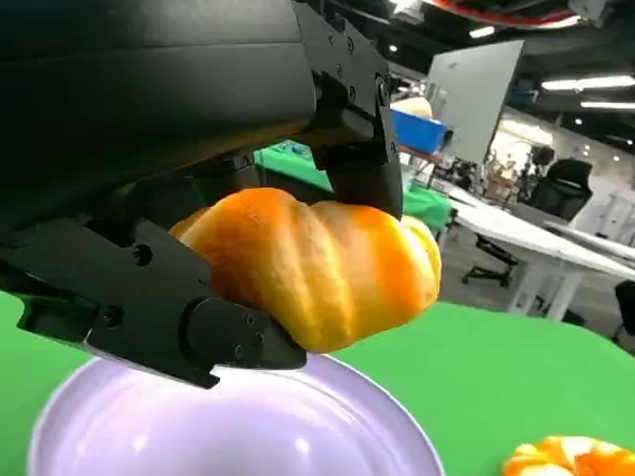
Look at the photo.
I need to know: is the plate at column 242, row 445 nearer the camera than the spot at column 465, row 240 is? Don't guess: give "missing" if it isn't shown.
=> Yes
Say the depth of the spot at column 608, row 203.
=> 5.3m
